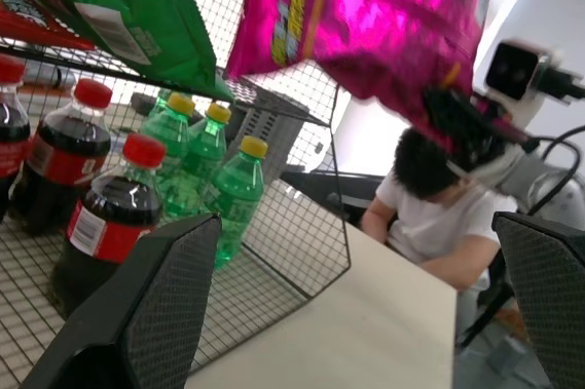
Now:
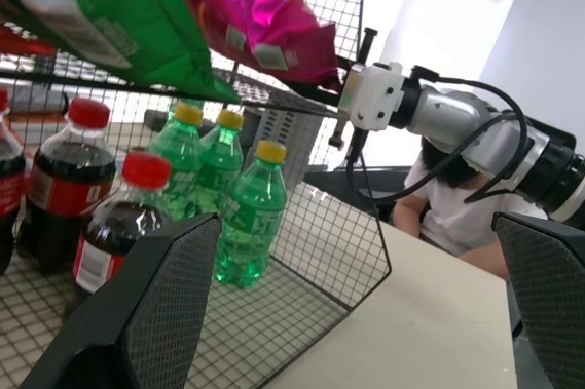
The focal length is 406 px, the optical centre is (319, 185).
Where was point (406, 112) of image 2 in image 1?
moved
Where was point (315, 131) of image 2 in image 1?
[295, 133]
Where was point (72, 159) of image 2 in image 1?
[71, 133]
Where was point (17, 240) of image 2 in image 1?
[11, 202]
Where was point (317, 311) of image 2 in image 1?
[279, 296]
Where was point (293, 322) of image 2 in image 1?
[257, 303]
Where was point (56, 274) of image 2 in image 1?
[42, 237]
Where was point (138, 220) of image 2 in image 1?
[131, 192]
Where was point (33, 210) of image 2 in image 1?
[30, 176]
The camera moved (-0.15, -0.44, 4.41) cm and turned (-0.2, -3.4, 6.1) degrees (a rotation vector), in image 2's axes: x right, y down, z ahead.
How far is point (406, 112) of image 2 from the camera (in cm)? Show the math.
In image 1: it moved, so can't triangulate
Depth by eye ≈ 36.7 cm
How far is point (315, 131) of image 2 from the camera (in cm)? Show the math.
In image 1: (295, 133)
Lens distortion: small
Corrected for the turn = (295, 133) rotated by (0.2, 3.4, -6.1) degrees = (314, 133)
Disparity in y = 133 - 131 = 2 px, too small to triangulate
Depth by eye ≈ 73.9 cm
